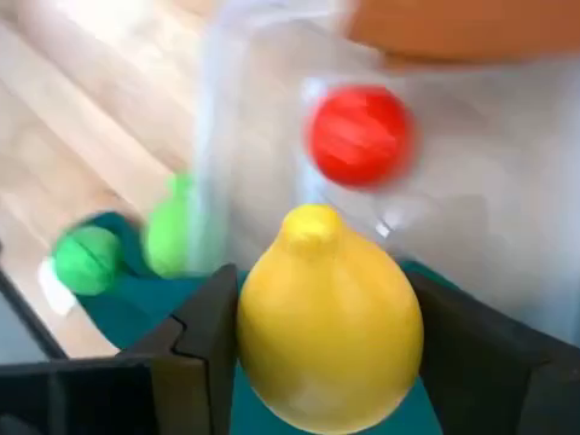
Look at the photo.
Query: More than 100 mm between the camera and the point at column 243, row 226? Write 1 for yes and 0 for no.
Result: 1
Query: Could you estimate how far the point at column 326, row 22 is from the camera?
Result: approximately 248 mm
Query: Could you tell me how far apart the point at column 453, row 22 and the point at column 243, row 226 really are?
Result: approximately 176 mm
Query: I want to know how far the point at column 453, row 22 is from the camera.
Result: approximately 142 mm
